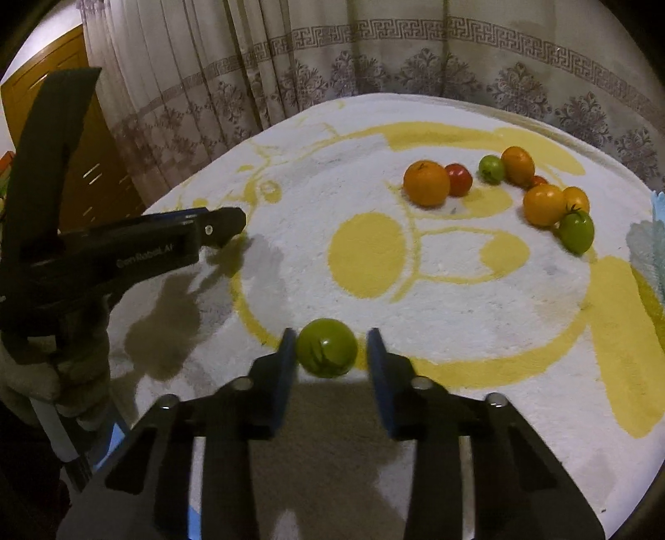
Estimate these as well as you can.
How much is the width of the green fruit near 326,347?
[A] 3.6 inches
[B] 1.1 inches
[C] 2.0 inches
B
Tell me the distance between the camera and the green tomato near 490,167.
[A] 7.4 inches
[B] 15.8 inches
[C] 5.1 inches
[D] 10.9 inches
A
